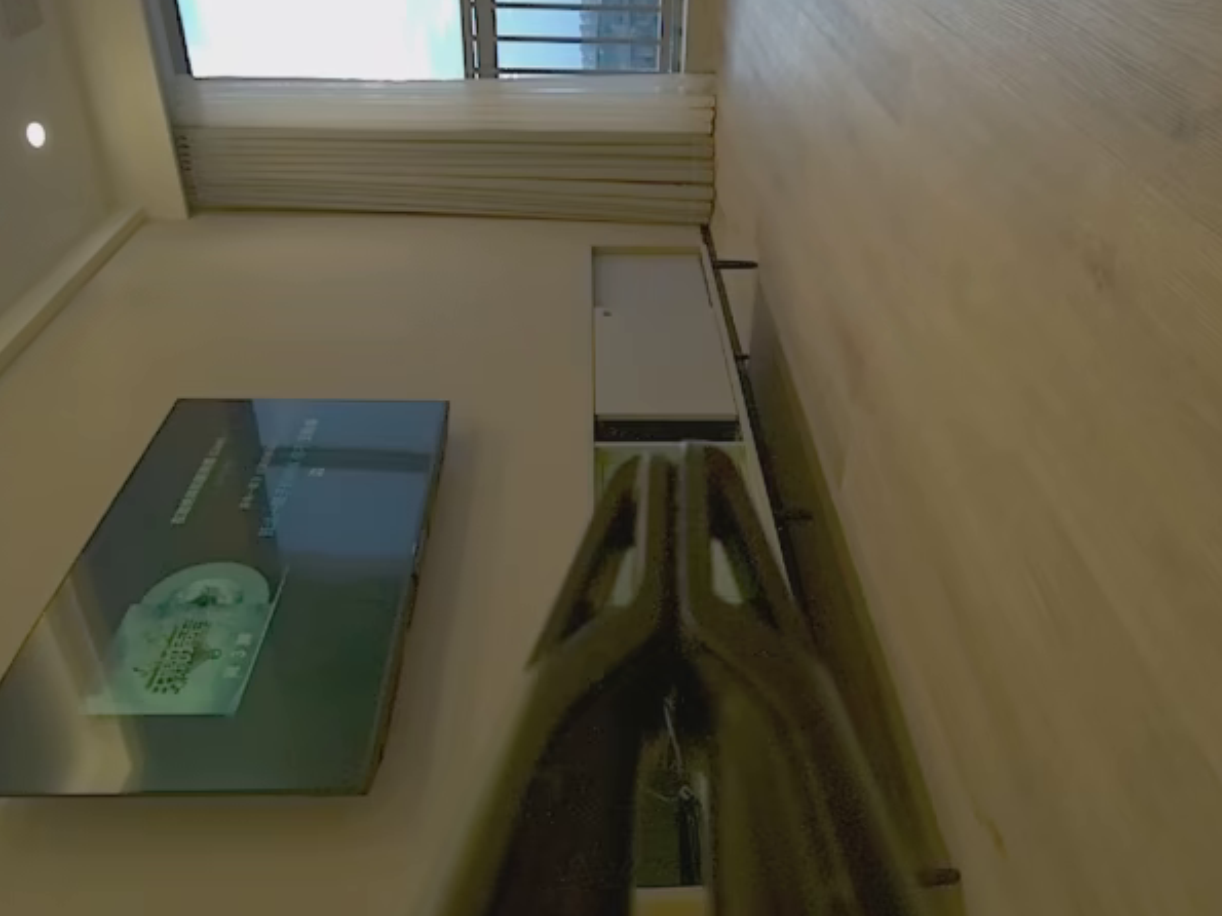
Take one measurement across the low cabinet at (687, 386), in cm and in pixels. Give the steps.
True span: about 33.1 cm
Edge pixels: (594, 386), (742, 386)
Span in pixels = 742 - 594 = 148 px
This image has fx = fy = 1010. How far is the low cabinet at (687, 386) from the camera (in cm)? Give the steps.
Depth = focal length * true span / span in pixels = 1010 * 33.1 / 148 = 225.9 cm
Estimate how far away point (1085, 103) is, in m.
1.036
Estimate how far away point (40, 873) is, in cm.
174.0
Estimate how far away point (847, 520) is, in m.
2.031
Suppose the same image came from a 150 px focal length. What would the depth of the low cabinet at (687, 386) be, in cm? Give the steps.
Depth = focal length * true span / span in pixels = 150 * 33.1 / 148 = 33.5 cm
